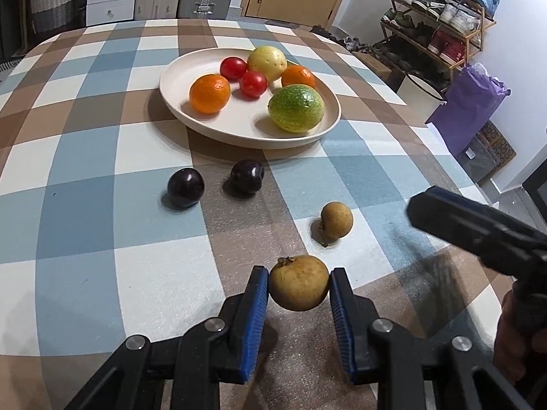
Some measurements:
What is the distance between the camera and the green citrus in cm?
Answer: 22.4 cm
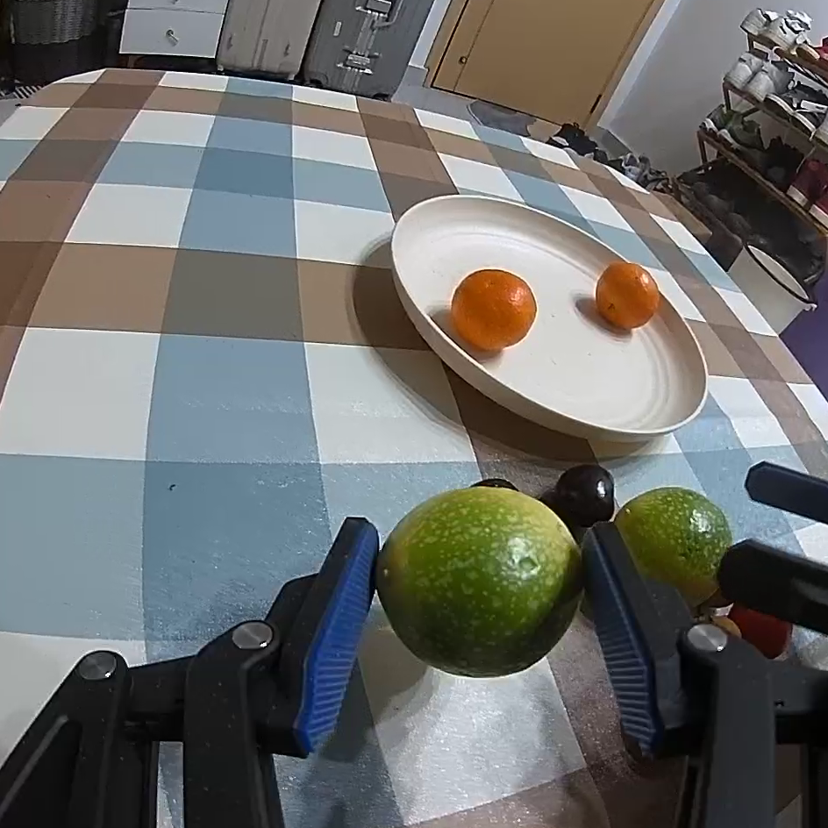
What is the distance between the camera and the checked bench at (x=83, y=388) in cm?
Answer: 16.4 cm
